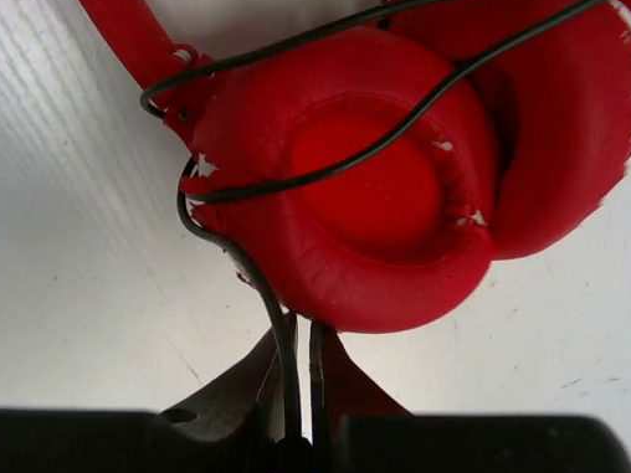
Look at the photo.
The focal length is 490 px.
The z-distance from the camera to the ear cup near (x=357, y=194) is 0.121 metres.
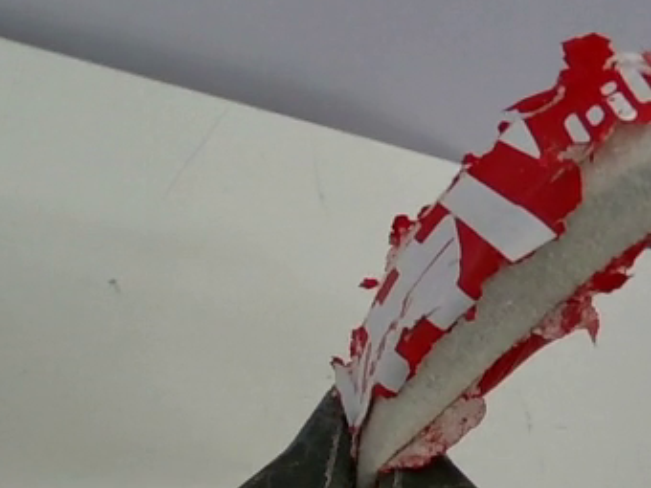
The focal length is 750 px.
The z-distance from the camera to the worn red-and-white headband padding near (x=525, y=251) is 0.083 metres.
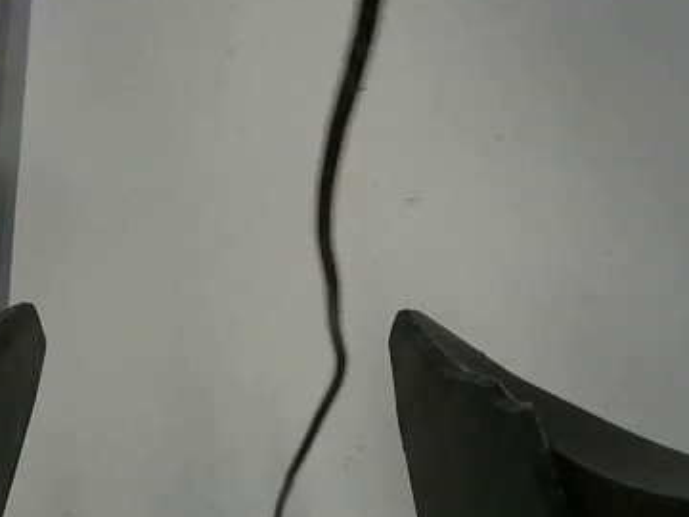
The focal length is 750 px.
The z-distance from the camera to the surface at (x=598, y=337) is 0.271 metres.
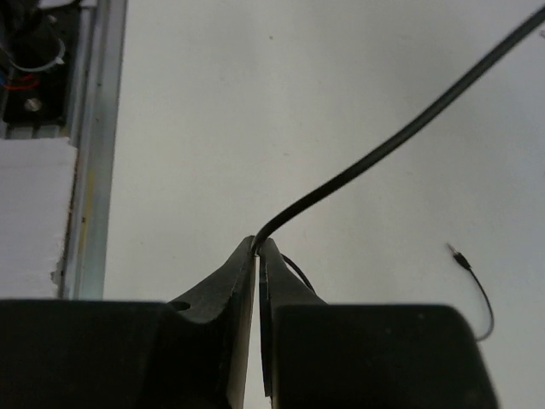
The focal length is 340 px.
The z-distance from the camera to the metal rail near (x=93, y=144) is 0.402 metres.
